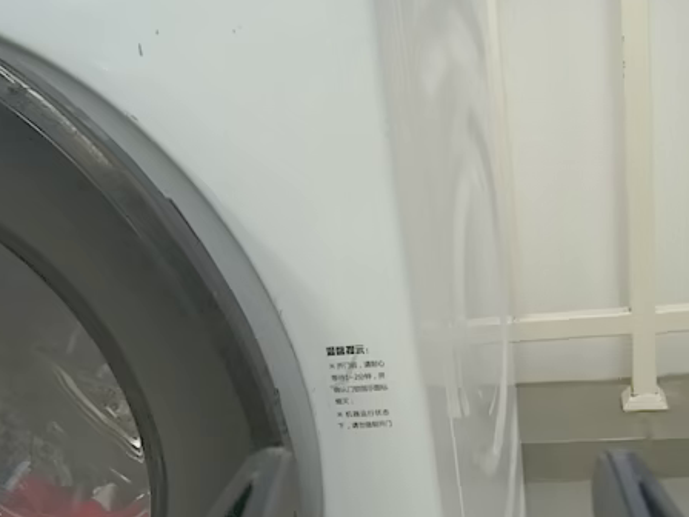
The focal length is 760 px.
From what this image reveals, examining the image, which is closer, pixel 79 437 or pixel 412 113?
pixel 412 113

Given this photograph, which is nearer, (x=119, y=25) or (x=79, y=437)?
(x=119, y=25)

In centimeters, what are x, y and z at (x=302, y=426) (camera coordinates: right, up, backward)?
(-2.3, -8.5, -38.0)

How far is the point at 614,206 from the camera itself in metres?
1.304

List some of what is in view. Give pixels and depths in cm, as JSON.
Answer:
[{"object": "white railing", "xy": [635, 103], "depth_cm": 120.4}]

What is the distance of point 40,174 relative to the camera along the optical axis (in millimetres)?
362

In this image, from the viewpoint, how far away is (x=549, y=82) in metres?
1.313

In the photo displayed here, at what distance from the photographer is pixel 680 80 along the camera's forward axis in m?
1.254

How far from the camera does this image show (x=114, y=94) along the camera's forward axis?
1.276 feet

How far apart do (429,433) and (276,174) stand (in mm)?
149

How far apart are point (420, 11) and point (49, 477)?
0.441 m

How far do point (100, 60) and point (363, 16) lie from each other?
128 millimetres

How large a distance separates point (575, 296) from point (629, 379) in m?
0.195

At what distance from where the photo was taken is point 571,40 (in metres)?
1.293

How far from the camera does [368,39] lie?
351 mm

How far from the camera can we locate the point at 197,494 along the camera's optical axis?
0.391 metres

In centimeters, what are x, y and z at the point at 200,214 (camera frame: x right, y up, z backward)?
(-6.8, 1.9, -37.6)

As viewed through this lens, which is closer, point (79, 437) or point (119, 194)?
point (119, 194)
